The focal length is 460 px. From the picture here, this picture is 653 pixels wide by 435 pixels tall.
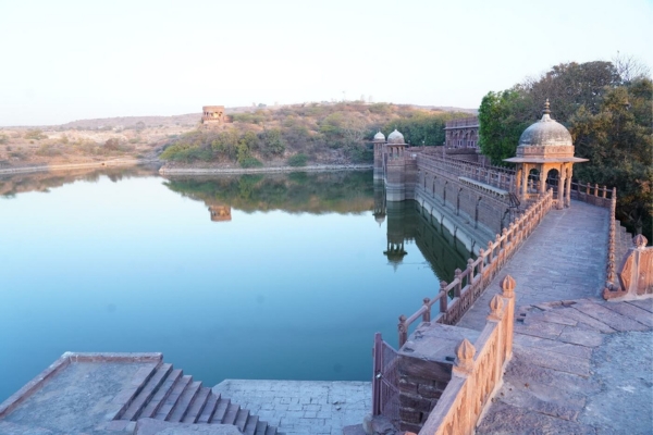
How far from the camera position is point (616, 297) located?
19.2ft

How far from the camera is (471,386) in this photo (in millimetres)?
2920

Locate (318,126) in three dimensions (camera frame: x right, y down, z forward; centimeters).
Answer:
(-127, -1409, 7056)

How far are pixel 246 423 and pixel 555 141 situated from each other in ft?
40.1

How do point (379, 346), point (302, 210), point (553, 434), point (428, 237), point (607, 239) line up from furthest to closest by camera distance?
point (302, 210), point (428, 237), point (607, 239), point (379, 346), point (553, 434)

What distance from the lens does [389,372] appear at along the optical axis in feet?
15.7

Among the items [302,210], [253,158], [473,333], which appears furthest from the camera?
[253,158]

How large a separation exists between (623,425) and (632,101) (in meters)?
16.4

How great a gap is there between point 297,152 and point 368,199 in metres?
26.6

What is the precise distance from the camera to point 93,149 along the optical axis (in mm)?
70625

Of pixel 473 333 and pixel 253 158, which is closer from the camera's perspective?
pixel 473 333

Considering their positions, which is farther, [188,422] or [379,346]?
[188,422]

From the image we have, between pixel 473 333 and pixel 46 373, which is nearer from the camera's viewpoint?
pixel 473 333

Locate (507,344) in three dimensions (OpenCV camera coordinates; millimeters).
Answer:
(1628, 1139, 4090)

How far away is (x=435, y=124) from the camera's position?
50.3m

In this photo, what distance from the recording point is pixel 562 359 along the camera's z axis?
4309 millimetres

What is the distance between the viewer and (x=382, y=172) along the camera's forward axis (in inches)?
1677

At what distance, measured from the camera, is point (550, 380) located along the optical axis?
3.93m

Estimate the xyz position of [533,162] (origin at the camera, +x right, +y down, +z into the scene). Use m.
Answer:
(6.43, -1.71, 14.12)

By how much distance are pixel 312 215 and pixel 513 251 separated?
66.8ft

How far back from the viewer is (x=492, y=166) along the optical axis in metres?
22.9

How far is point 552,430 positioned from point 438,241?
19.4m

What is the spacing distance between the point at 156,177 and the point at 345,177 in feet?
70.1
